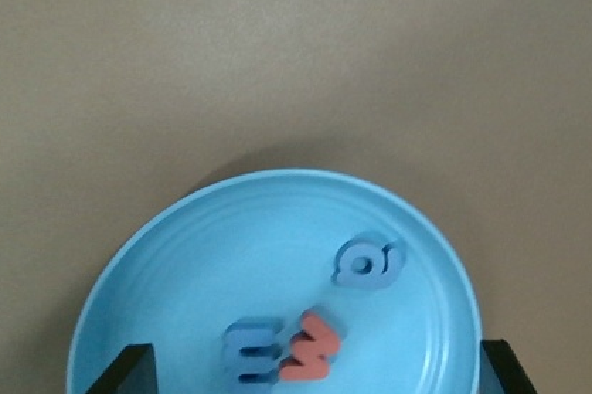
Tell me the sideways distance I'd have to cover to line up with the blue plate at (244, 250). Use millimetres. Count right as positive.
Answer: -44
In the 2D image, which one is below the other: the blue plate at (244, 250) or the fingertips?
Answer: the fingertips
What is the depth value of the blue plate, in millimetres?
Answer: 275
